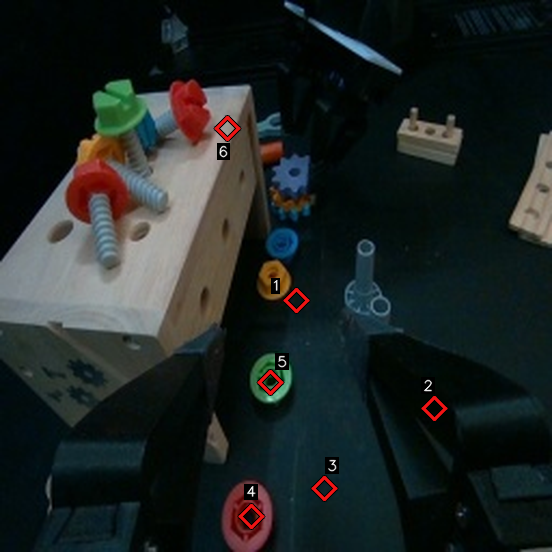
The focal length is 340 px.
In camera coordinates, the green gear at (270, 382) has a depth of 261 mm.
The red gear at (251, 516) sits 213 mm from the camera.
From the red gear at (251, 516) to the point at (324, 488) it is 49 mm.
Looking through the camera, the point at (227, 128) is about 237 mm away.
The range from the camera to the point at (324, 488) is 219 mm.
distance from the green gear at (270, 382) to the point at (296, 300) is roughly 65 mm
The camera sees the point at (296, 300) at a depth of 302 mm.
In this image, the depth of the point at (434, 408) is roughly 68 mm.
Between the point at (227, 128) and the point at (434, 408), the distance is 207 mm.
